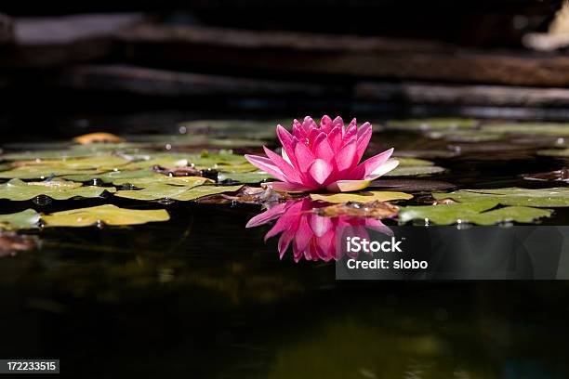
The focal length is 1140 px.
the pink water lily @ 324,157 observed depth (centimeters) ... 95.1
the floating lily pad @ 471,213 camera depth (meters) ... 0.874
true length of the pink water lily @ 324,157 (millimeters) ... 121
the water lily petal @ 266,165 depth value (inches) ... 38.9
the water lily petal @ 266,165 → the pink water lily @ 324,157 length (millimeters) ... 61
